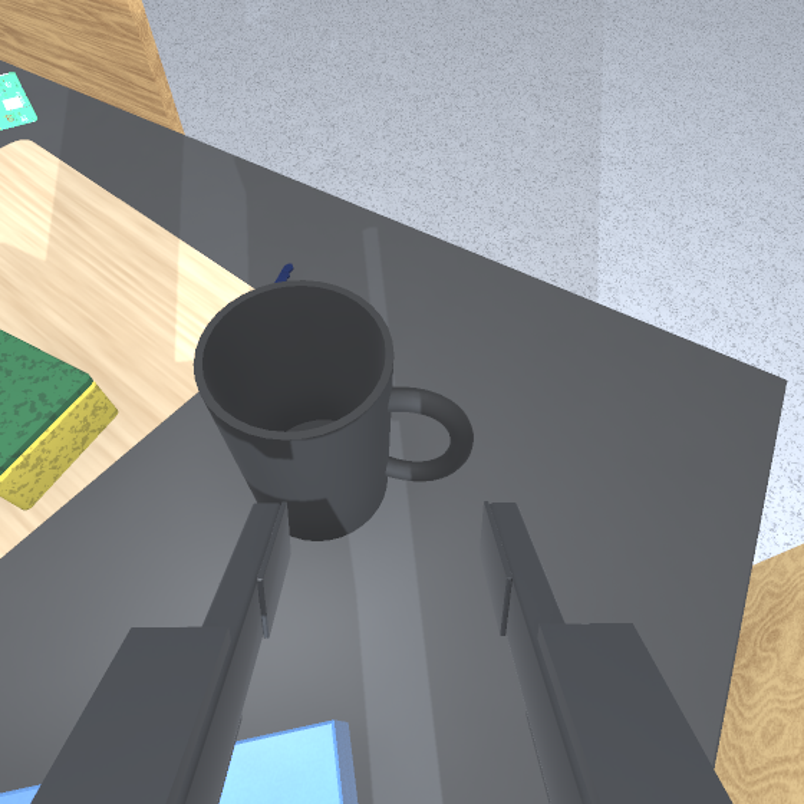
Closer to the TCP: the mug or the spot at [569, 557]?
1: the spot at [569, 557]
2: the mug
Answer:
2
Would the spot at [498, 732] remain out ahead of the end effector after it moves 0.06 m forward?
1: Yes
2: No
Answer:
2
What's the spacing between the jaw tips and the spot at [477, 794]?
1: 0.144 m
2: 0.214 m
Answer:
1
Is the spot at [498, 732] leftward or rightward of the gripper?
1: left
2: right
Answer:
2
